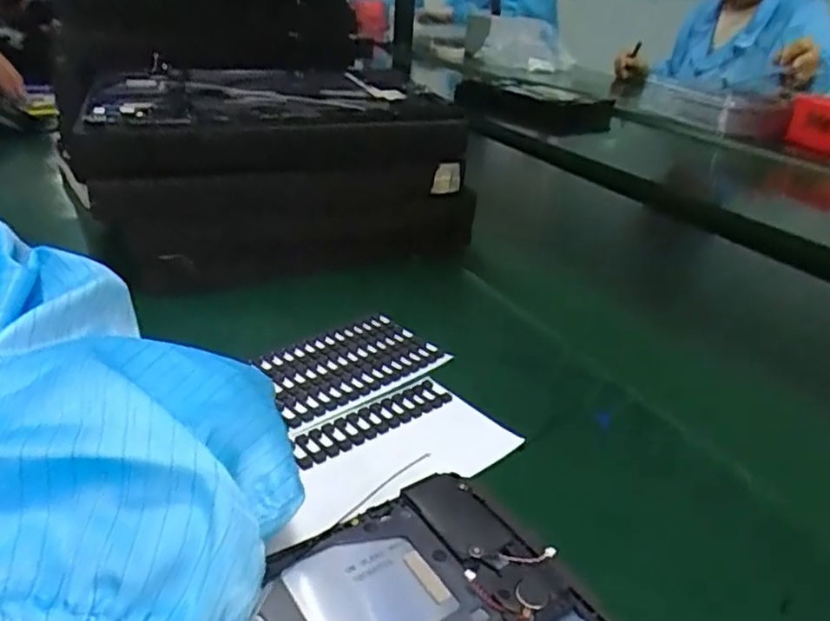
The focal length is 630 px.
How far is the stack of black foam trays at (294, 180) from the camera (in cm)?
46.0
